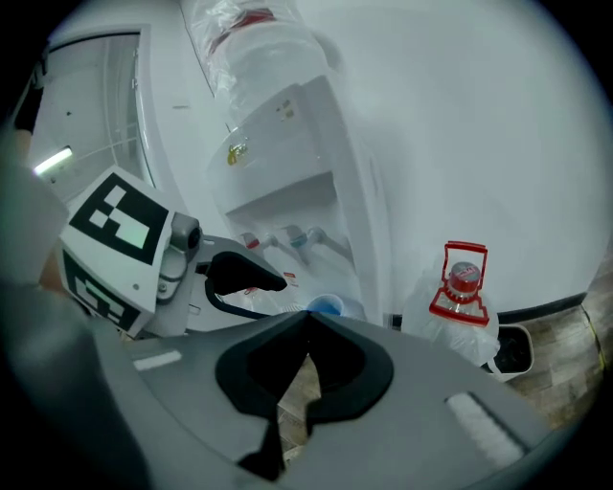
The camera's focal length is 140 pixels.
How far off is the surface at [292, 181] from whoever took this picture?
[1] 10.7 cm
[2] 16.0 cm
2

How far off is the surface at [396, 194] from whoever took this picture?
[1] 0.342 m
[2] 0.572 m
1

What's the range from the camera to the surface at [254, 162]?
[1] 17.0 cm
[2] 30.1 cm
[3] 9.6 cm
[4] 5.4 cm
1

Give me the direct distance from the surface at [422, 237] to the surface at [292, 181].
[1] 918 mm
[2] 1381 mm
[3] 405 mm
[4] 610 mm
3

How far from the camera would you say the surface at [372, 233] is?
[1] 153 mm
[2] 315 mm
1

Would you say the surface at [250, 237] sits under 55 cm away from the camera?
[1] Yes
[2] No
1

